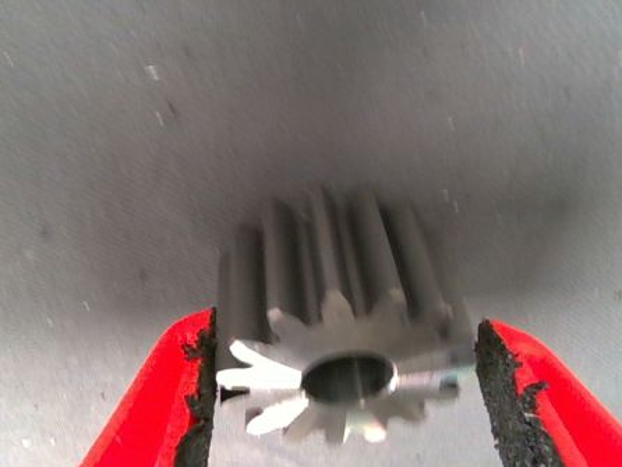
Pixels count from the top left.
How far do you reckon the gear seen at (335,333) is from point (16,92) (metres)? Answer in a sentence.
The estimated distance from point (16,92) to the gear seen at (335,333) is 0.057 m.
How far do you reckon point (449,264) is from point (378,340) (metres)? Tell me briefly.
The estimated distance from point (378,340) to point (449,264) is 0.033 m.
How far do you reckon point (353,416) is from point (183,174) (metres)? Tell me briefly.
The estimated distance from point (183,174) to point (353,416) is 0.049 m.
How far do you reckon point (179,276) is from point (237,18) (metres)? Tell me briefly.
The estimated distance from point (237,18) to point (179,276) is 0.051 m.
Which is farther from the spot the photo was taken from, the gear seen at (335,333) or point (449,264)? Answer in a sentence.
Between the gear seen at (335,333) and point (449,264), the one lying at greater depth is point (449,264).
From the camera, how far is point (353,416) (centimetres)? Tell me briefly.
Point (353,416) has a depth from the camera of 9.2 cm.
